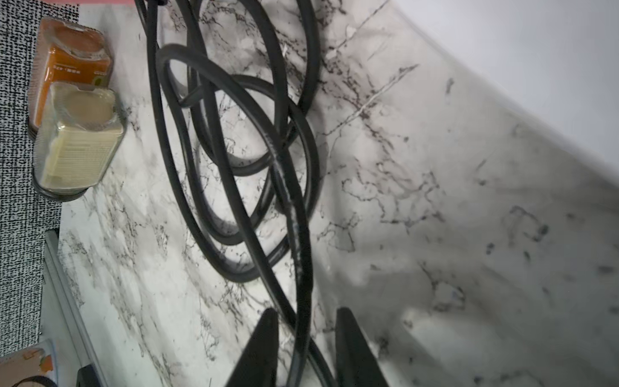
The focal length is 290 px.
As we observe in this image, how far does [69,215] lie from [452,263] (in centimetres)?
42.2

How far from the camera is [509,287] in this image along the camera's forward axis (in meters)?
0.078

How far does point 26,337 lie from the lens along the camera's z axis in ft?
1.588

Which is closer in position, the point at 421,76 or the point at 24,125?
the point at 421,76

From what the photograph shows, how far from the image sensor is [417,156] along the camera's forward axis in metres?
0.088

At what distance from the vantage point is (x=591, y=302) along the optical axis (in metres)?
0.068

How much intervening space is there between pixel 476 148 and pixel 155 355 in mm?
242

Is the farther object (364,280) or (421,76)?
(364,280)

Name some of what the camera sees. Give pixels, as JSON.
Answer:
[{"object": "black cord", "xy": [299, 270]}]

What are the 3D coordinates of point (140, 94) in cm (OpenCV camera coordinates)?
(-12.6, -6.9, 20.6)

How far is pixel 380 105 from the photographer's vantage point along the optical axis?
94 mm

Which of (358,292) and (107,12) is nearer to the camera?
(358,292)

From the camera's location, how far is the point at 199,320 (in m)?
0.177

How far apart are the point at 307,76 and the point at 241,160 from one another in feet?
0.174

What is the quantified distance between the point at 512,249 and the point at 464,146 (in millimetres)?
28

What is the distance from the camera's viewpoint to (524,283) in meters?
0.076

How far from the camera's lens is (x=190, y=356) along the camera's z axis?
18.7 centimetres

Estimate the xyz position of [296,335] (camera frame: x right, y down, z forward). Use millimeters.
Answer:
(-4, 39, 91)
